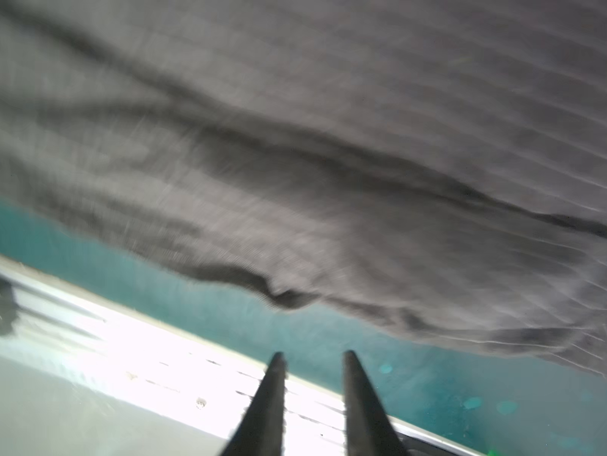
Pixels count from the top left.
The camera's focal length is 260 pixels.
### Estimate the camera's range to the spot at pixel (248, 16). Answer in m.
Around 0.117 m

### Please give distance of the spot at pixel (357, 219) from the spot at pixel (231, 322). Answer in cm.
Around 14.1 cm

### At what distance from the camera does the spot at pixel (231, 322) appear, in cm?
Around 22.3 cm

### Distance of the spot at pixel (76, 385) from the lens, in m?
Around 0.301 m

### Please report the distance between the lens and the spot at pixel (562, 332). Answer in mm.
Around 173 mm

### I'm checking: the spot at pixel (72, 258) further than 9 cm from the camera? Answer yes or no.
Yes

